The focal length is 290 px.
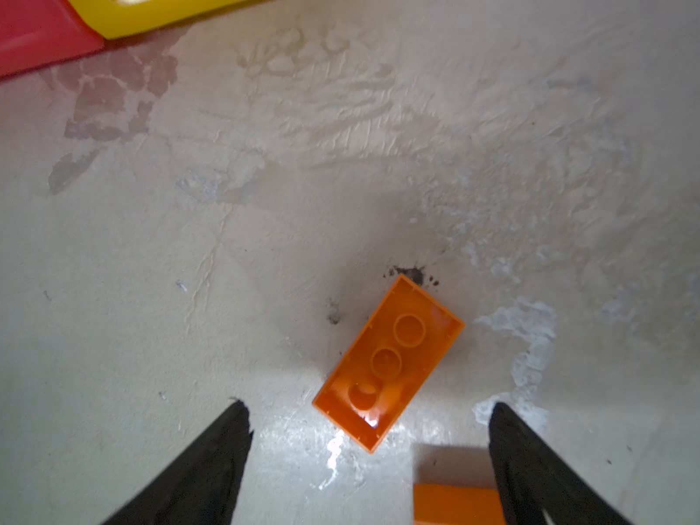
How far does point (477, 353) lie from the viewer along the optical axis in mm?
129

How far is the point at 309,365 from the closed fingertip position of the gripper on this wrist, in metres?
0.055

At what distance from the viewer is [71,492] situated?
0.170m

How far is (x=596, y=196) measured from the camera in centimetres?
11.9

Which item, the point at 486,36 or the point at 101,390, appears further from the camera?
the point at 101,390

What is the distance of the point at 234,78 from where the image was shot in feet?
0.488

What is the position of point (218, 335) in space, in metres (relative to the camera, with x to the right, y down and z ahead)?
(-0.065, 0.034, 0.152)

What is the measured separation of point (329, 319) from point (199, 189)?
8.9cm

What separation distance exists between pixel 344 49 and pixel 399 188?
67 millimetres

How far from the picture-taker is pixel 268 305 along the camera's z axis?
0.147m

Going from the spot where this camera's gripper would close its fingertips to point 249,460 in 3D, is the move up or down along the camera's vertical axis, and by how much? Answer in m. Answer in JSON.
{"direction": "down", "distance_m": 0.041}

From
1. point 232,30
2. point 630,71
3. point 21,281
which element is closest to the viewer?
point 630,71

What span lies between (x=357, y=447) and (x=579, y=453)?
97 millimetres

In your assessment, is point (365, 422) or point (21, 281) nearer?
point (365, 422)

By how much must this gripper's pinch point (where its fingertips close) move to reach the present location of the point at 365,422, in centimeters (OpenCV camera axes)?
(0.0, 1.4, 3.1)

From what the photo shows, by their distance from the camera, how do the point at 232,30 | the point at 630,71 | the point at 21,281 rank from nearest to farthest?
the point at 630,71, the point at 232,30, the point at 21,281

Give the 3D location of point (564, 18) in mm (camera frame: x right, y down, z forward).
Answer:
(93, -98, 120)

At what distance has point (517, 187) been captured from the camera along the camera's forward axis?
0.409ft

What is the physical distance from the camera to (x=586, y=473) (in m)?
0.121

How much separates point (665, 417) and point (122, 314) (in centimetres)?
25.7

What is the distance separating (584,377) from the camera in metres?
0.121

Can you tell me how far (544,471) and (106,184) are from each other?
21.5 centimetres

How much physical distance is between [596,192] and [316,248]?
0.410 ft

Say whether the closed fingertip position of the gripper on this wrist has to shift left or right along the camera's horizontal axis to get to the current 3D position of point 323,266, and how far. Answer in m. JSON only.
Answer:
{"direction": "left", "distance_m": 0.019}

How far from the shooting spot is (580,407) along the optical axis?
12.1cm

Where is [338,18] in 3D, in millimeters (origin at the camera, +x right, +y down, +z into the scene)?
(-5, -107, 138)

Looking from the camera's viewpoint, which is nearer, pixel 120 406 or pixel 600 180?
pixel 600 180
